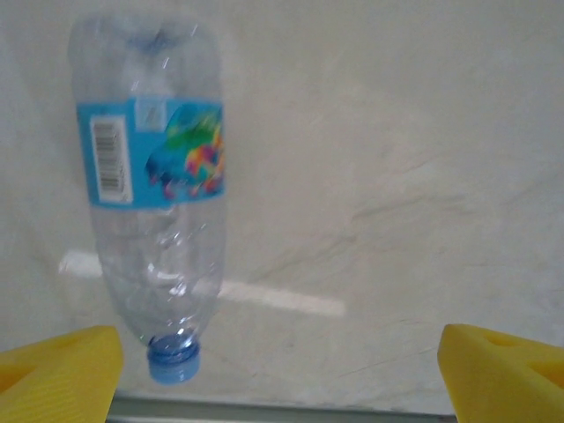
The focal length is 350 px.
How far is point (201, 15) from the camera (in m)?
0.20
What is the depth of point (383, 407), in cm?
32.5
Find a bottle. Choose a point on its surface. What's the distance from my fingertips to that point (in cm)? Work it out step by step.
Where the fingertips would meet: at (279, 343), depth ≈ 9.3 cm
Bottle: at (147, 87), depth ≈ 14.7 cm
Ahead = object depth - fingertip depth = 14.7 - 9.3 = 5.4 cm
Right of the fingertips ≈ -5.6 cm
Down from the fingertips ≈ -8.9 cm
Total distance = √(ahead² + right² + down²) = √(5.4² + (-5.6)² + (-8.9)²) = 11.8 cm
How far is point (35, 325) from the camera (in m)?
0.22
